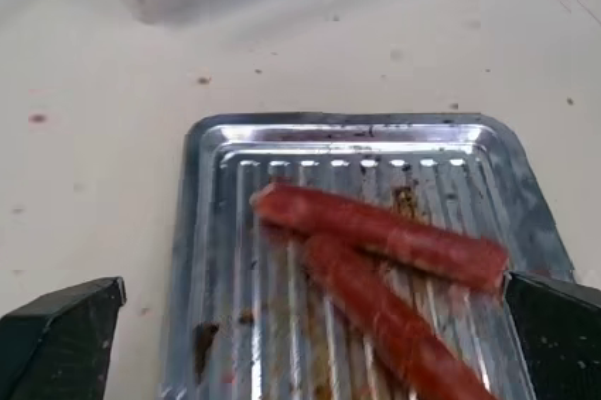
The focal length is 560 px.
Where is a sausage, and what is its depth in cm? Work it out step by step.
Pixel: (410, 352)
Edges: (388, 367), (430, 328)
Apparent span = sqrt((430 - 388)^2 + (367 - 328)^2) = 57 px
Real span ≈ 1.9 cm
Distance = focal length * real span / apparent span = 560 * 1.9 / 57 = 18.7 cm
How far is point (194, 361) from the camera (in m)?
0.18
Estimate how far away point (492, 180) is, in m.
0.23
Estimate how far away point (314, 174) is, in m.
0.23
